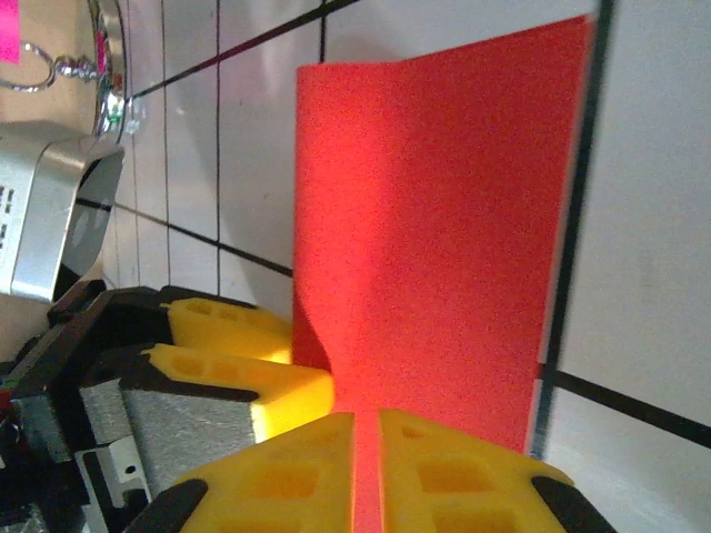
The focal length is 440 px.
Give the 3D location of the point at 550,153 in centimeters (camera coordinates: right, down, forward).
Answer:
(4.3, -2.6, 9.6)

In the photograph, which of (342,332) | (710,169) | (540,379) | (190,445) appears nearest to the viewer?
(710,169)

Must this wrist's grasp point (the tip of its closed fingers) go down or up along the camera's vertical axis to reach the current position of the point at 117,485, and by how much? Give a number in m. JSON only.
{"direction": "down", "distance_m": 0.031}

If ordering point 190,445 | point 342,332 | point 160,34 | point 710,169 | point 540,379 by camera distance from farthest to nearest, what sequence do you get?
point 160,34 > point 342,332 > point 190,445 > point 540,379 > point 710,169

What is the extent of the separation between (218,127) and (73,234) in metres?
0.14

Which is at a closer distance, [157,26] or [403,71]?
[403,71]

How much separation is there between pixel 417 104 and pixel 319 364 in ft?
0.32

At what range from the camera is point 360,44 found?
142 millimetres

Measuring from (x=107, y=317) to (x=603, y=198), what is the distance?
6.23 inches

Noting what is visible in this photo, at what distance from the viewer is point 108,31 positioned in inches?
15.29

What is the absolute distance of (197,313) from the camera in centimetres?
16.8

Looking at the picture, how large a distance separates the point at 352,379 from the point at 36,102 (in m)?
0.63

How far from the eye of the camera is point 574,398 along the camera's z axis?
0.10 metres

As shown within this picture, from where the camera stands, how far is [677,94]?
0.08 m

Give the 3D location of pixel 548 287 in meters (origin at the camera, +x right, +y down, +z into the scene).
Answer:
(0.044, 0.004, 0.099)

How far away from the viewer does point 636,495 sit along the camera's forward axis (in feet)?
0.29

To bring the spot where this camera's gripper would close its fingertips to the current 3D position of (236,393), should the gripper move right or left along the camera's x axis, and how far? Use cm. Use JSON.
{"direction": "left", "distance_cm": 3.7}

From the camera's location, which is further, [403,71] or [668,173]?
[403,71]

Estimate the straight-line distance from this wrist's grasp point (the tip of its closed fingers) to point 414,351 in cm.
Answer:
4.6

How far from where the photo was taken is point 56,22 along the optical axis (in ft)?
1.84

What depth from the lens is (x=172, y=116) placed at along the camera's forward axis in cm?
30.0

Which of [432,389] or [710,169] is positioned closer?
[710,169]

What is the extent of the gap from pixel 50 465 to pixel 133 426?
0.02 meters

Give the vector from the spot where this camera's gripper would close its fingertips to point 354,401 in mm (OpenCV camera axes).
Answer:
(-2, 13, 65)

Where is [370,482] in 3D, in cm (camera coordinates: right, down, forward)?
(0.5, 7.5, 15.5)

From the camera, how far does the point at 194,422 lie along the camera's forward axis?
0.409 feet

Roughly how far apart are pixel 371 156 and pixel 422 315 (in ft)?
0.17
